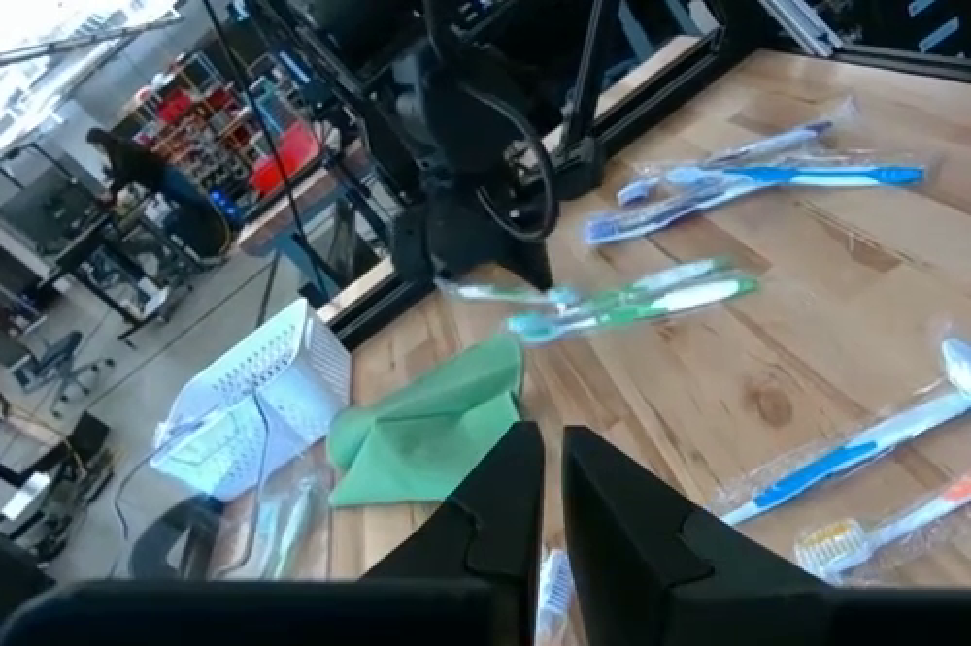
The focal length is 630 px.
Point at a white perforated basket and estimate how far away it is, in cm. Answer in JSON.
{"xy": [224, 445], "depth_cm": 59.4}
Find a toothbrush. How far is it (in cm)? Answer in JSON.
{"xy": [902, 427], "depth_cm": 28.5}
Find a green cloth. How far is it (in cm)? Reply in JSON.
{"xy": [408, 445], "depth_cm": 47.6}
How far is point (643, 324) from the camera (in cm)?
45.5
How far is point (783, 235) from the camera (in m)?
0.429
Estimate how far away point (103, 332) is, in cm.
532.3
